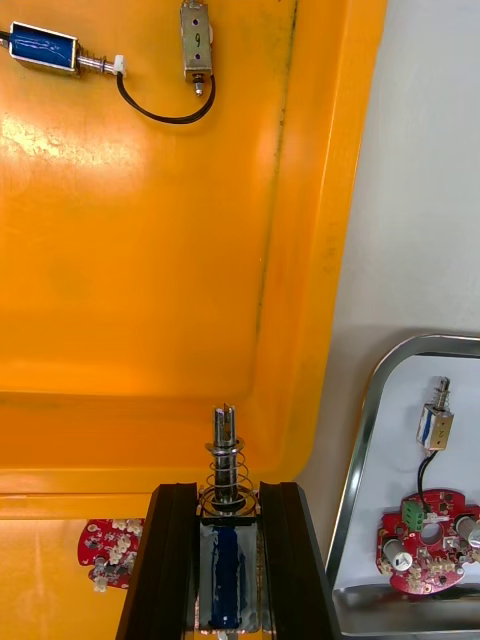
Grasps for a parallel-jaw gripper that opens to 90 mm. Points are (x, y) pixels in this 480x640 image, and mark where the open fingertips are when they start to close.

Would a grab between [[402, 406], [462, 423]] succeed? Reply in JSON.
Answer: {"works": true}

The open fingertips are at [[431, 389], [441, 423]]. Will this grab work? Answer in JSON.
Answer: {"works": false, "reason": "too_narrow"}

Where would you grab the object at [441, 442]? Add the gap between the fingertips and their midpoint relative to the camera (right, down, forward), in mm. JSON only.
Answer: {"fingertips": [[412, 405], [457, 415]], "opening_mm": 39, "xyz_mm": [148, 73, 282]}

